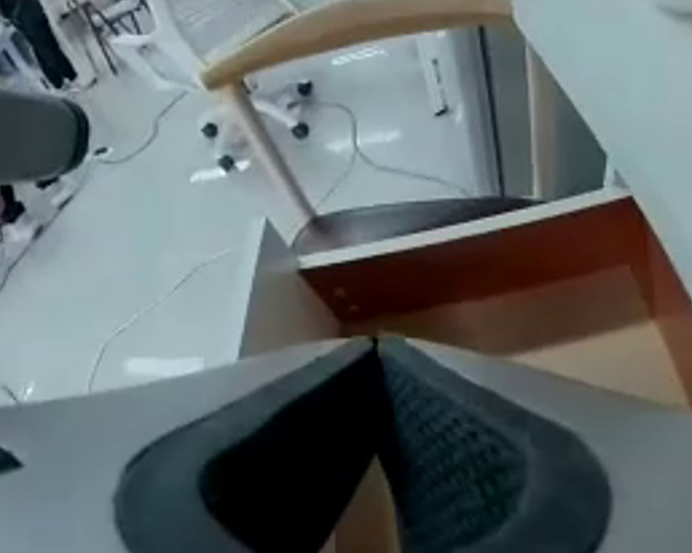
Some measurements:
**Could you estimate how far the drawer at (588, 264) is from the camera? I need it in m. A rough figure will do.**
0.32 m

**Could you estimate how far pixel (315, 92) is from the camera? I need it in m. A rough figure will do.**
1.57 m

**Could you estimate how far pixel (164, 277) is from the camera? I need it in m. A rough figure will do.**
1.27 m

**Could you estimate how far pixel (307, 336) is from the camera? I need it in m. A rough figure will do.**
0.33 m

**Could you estimate how far pixel (618, 41) is from the camera? I need it in m. A rough figure will do.**
0.13 m

**Could you estimate how far pixel (505, 205) is from the camera? I need it in m. A rough figure will do.**
0.49 m

**I want to know how far pixel (173, 183) is from the camera. I need it in m. A rough figure will do.**
1.54 m

**What's the depth of pixel (135, 124) in this frame? I need it in m. A rough figure will do.**
1.94 m

